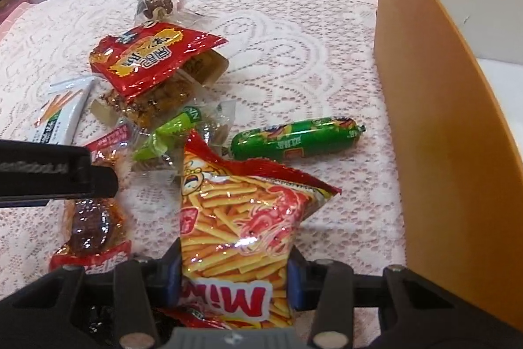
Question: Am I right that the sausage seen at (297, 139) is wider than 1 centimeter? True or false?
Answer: true

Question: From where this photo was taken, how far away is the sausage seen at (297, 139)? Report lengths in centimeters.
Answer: It's 20.5 centimeters away.

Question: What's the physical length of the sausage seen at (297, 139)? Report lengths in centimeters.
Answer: Looks like 9.2 centimeters.

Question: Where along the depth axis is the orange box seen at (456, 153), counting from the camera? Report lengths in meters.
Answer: Somewhere near 0.109 meters.

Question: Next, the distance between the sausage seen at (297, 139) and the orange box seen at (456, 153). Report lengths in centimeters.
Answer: It comes to 10.8 centimeters.

